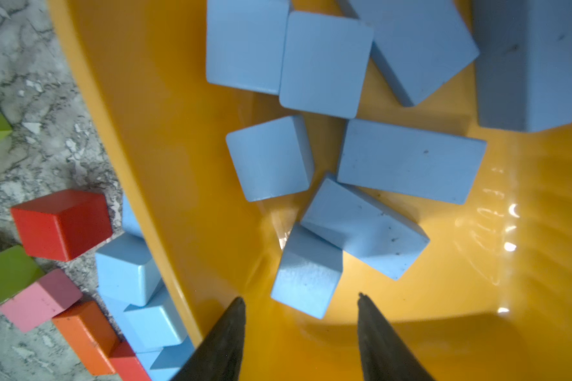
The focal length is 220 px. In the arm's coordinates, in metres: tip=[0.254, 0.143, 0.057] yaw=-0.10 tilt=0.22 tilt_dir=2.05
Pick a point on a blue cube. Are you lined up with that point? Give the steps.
Blue cube: at (307, 271)
Spot straight below the gripper: (307, 288)
Error right in the picture ≈ 0.000 m
Error up in the picture ≈ 0.009 m
Picture right, in the arm's axes = (cos(yaw), sin(yaw)) = (cos(-0.10), sin(-0.10)) = (0.995, -0.100)
Picture up, in the arm's axes = (-sin(yaw), cos(yaw)) = (0.100, 0.995)
Move = error right × picture right + error up × picture up = 0.000 × (0.995, -0.100) + 0.009 × (0.100, 0.995) = (0.001, 0.009) m
Goal = tip + move = (0.254, 0.143) + (0.001, 0.009) = (0.255, 0.152) m
Distance to move = √(0.001² + 0.009²) = 0.009 m
Lined up (within 0.02 m)? 0.009 < 0.02, so yes
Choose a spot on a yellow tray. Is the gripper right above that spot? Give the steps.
Yellow tray: at (134, 133)
Spot straight below the gripper: (307, 288)
Error right in the picture ≈ -0.049 m
Error up in the picture ≈ 0.071 m
Picture right, in the arm's axes = (cos(yaw), sin(yaw)) = (cos(-0.10), sin(-0.10)) = (0.995, -0.100)
Picture up, in the arm's axes = (-sin(yaw), cos(yaw)) = (0.100, 0.995)
Move = error right × picture right + error up × picture up = -0.049 × (0.995, -0.100) + 0.071 × (0.100, 0.995) = (-0.042, 0.076) m
Goal = tip + move = (0.254, 0.143) + (-0.042, 0.076) = (0.212, 0.219) m
Distance to move = √((-0.042)² + 0.076²) = 0.087 m
Lined up (within 0.02 m)? 0.087 ≥ 0.02, so no
